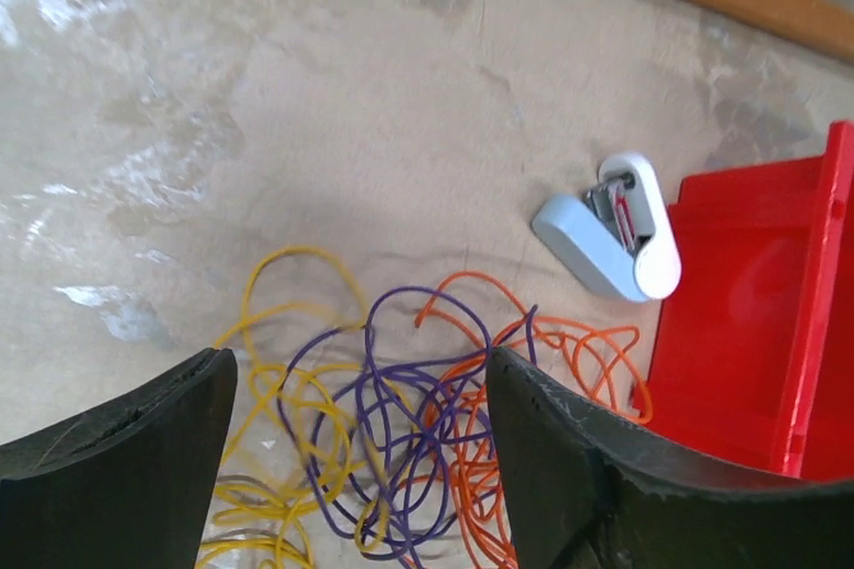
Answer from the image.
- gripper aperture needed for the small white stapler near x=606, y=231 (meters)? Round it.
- Around 0.05 m.
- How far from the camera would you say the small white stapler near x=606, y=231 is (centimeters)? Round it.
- Around 23 cm.
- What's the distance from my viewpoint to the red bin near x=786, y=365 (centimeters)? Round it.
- Around 21 cm.
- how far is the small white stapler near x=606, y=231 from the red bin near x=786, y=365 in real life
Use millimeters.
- Around 84 mm.
